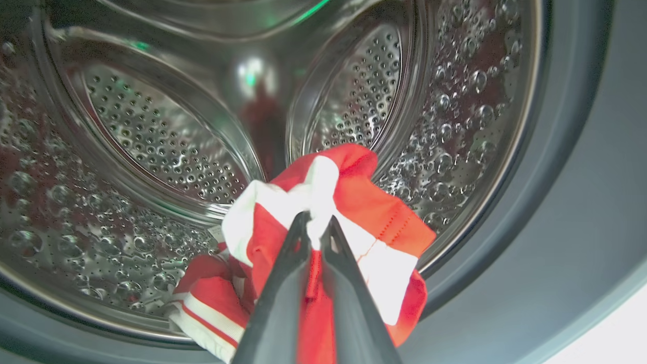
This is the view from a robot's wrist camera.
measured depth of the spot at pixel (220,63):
0.294 m
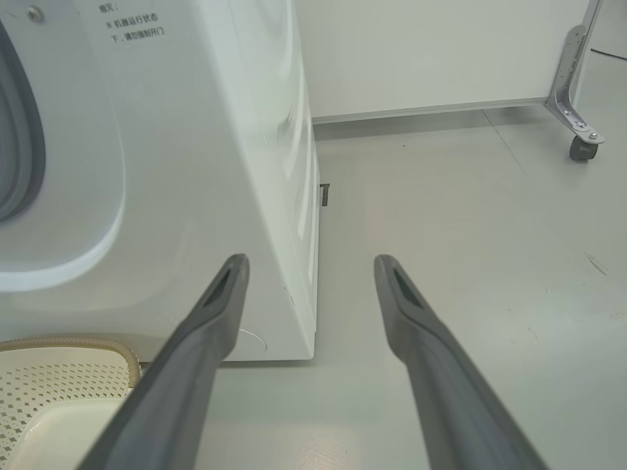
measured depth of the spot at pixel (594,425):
0.357 m
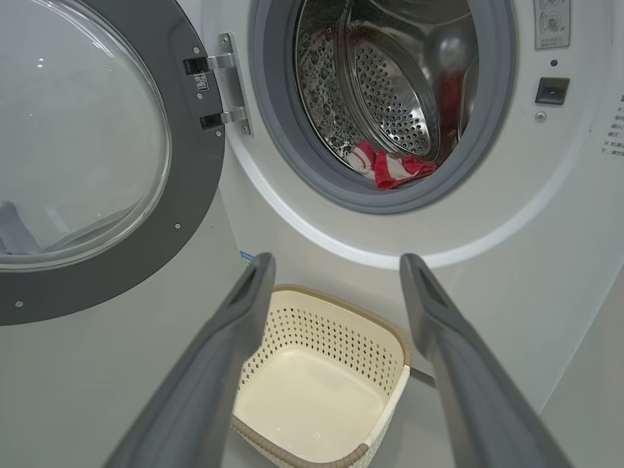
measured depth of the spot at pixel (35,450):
0.474 m
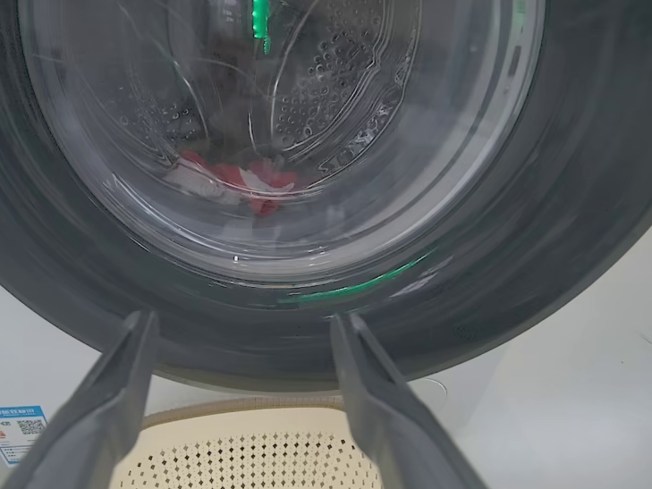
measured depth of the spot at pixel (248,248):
0.343 m
